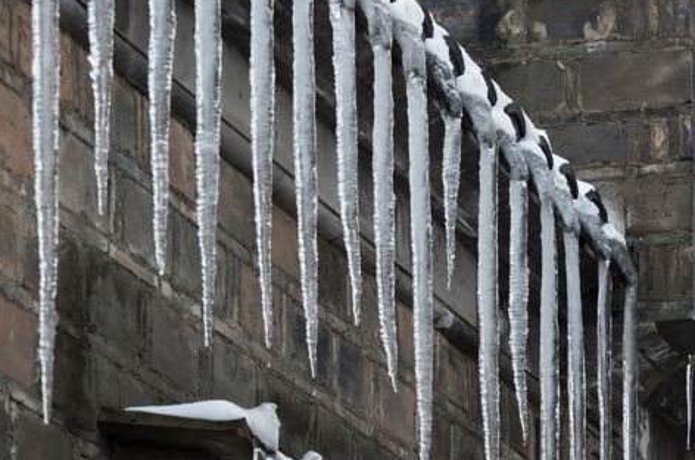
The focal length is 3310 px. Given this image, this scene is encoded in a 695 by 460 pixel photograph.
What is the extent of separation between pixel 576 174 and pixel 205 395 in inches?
144

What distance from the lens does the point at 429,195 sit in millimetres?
8640

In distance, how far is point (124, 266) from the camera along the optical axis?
712 cm

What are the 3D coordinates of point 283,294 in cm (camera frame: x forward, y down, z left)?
(811, 16, 16)

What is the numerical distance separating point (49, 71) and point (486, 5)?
5.13 m

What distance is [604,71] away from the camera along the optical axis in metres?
11.1

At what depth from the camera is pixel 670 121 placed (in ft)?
36.2

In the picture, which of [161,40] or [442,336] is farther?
[442,336]

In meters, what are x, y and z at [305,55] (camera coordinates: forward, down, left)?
(7.75, -0.41, 0.10)

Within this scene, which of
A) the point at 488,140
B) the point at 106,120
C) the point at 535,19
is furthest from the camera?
the point at 535,19

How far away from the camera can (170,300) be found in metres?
7.35

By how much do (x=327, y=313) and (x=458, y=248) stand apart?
4.09 ft

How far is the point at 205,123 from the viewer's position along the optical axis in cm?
700

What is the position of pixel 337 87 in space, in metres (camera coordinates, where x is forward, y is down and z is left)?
(7.90, -0.34, 0.02)

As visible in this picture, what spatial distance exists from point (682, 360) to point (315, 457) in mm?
3369

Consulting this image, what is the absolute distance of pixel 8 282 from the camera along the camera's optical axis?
6553mm

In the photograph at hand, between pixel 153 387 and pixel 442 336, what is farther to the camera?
pixel 442 336

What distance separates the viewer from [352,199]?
25.9 feet

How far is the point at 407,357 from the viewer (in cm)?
895

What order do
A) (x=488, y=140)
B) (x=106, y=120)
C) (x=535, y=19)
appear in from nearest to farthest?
(x=106, y=120)
(x=488, y=140)
(x=535, y=19)

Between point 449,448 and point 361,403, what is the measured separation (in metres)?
0.82

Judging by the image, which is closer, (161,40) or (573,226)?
(161,40)

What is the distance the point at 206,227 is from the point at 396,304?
2.06 meters
